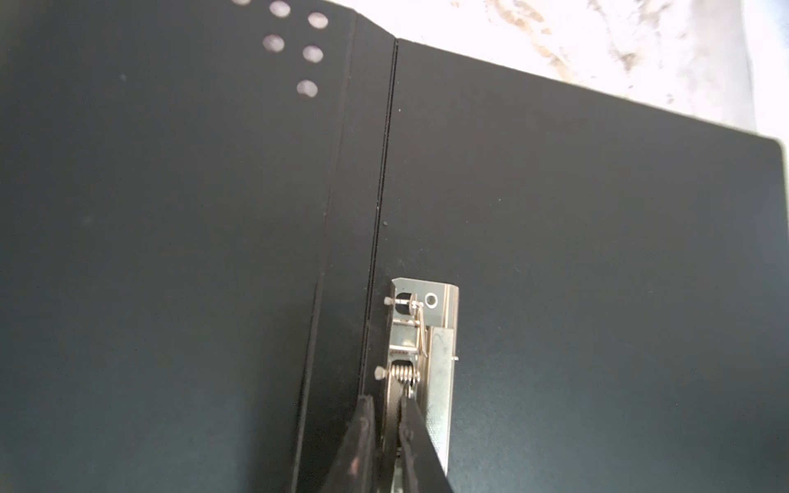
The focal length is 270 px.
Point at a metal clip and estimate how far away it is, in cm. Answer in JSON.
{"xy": [417, 372], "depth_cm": 10.4}
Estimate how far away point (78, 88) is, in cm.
9.6
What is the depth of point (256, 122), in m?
0.107
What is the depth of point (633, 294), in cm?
13.1
